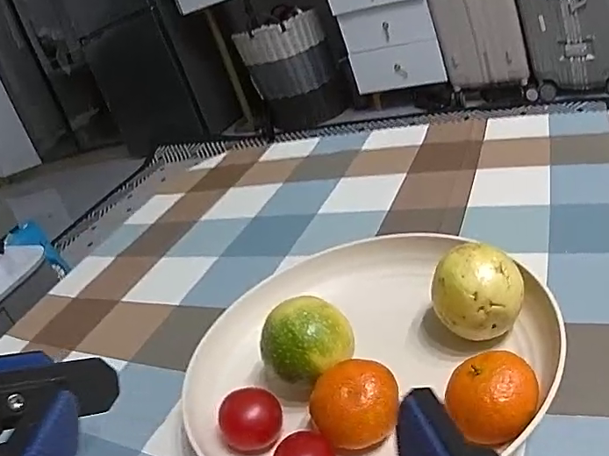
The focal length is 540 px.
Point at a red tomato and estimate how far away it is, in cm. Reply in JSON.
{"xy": [247, 415], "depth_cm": 24.8}
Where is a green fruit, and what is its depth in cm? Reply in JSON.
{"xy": [306, 336], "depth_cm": 25.5}
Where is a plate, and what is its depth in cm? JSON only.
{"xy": [375, 281], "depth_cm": 33.4}
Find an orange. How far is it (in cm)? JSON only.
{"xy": [354, 395], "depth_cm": 22.4}
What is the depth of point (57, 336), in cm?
43.5
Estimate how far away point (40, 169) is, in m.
3.246
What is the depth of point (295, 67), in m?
1.971
